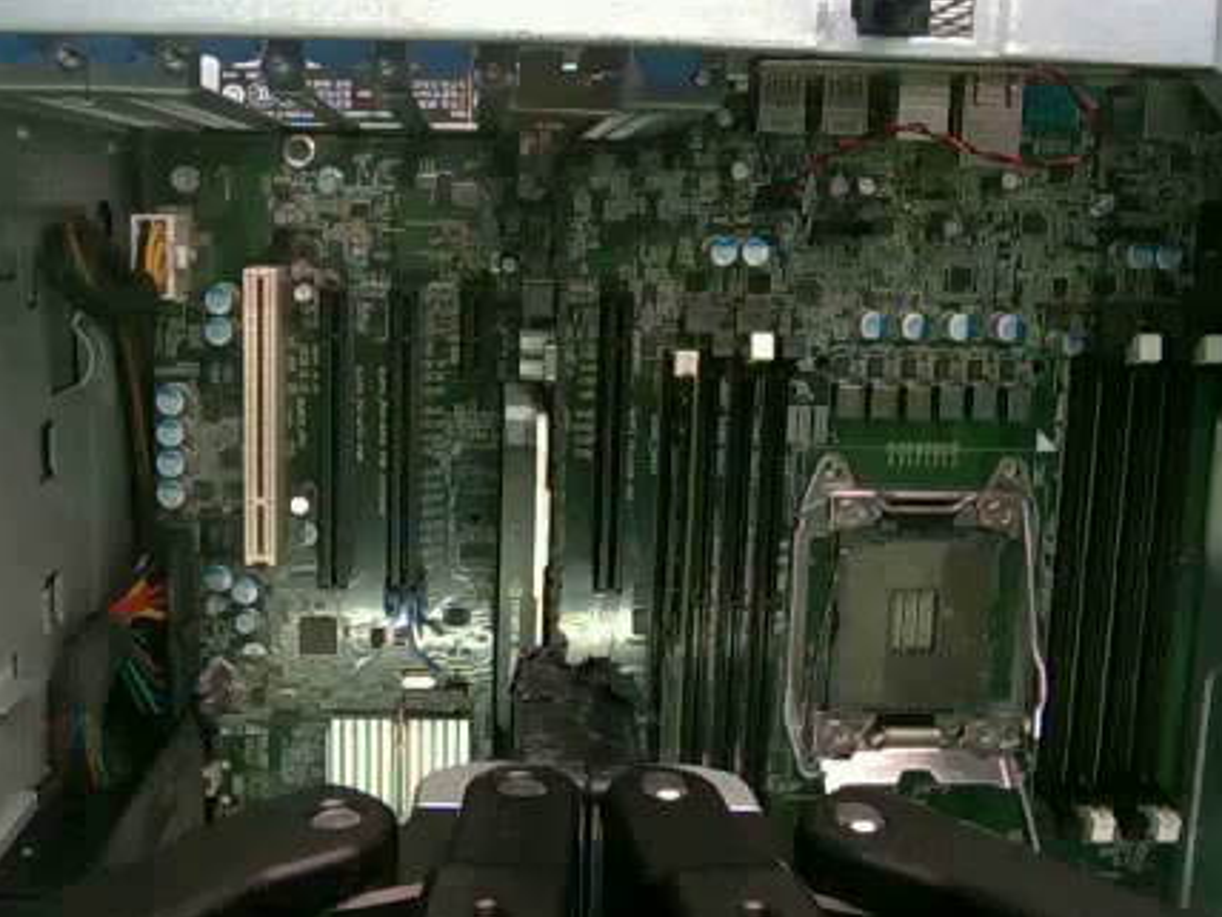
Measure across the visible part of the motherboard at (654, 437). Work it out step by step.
Actual size ≈ 20.5 cm
Edge pixels: (154, 393), (1190, 485)
Size in the image = √((1190 − 154)² + (485 − 393)²) = 1040 px
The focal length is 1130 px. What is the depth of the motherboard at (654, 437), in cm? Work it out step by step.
Distance from the camera = focal length × actual size / size in the image = 1130 × 20.5 / 1040 = 22.3 cm
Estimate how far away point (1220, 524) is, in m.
0.225
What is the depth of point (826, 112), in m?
0.211
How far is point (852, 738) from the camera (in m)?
0.225
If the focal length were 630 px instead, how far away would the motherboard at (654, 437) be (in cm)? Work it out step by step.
Distance from the camera = focal length × actual size / size in the image = 630 × 20.5 / 1040 = 12.4 cm
